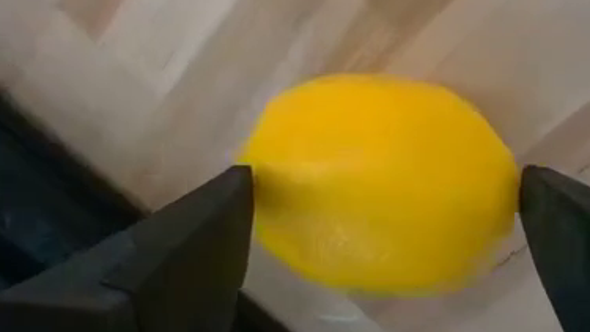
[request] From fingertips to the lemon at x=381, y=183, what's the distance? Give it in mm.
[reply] 6 mm
